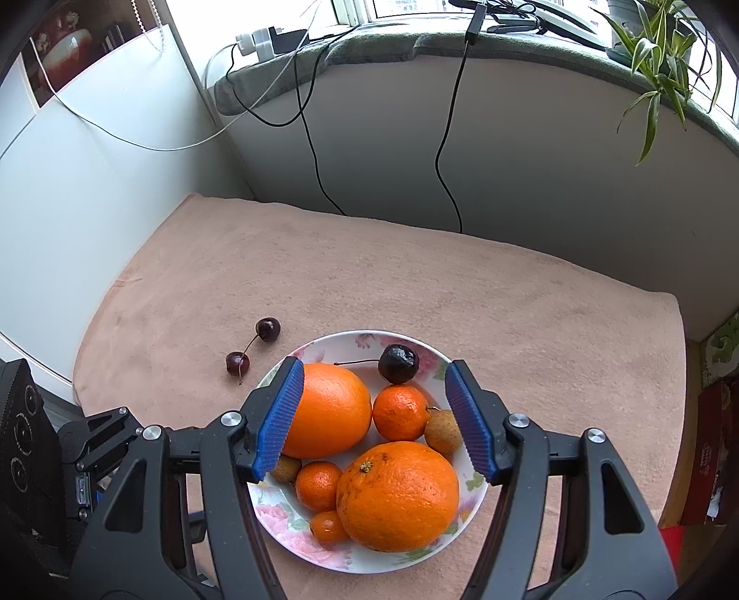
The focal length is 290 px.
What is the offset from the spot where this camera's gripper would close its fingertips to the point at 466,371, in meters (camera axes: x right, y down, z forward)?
(0.035, -0.006, -0.027)

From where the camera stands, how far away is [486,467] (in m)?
0.07

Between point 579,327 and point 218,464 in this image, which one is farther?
point 579,327

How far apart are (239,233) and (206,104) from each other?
372 millimetres

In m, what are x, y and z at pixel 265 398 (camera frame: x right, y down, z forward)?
(-0.036, 0.036, 0.087)

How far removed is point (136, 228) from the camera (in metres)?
0.41

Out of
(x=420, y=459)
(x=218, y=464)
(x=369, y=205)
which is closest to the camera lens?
(x=218, y=464)

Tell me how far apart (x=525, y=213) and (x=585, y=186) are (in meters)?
0.10

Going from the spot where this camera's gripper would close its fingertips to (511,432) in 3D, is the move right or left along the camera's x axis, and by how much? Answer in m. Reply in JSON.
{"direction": "right", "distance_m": 0.040}

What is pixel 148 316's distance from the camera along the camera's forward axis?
32.1 centimetres

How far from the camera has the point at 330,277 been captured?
11.50 inches

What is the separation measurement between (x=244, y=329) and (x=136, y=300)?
0.27 meters

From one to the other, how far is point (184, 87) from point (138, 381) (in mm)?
555

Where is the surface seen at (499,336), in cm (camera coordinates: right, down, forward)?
(10.7, 3.7, 22.0)

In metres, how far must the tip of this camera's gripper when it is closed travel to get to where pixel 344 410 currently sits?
0.05

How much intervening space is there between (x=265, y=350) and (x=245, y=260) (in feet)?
0.45

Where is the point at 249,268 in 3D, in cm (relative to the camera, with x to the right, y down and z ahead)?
(-15.1, -2.9, 32.5)

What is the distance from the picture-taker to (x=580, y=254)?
0.35 meters

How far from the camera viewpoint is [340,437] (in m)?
0.15

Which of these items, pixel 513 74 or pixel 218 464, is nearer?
pixel 218 464

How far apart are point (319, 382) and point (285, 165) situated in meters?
0.48

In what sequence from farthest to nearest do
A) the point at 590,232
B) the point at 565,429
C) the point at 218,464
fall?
the point at 590,232 → the point at 565,429 → the point at 218,464

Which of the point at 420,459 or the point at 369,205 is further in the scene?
the point at 369,205

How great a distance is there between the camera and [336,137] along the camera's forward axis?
1.314ft

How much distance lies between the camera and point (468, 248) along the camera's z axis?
0.909 ft

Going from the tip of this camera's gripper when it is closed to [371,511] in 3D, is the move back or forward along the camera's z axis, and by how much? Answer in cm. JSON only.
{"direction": "back", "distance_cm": 1.8}

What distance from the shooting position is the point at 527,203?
0.34m
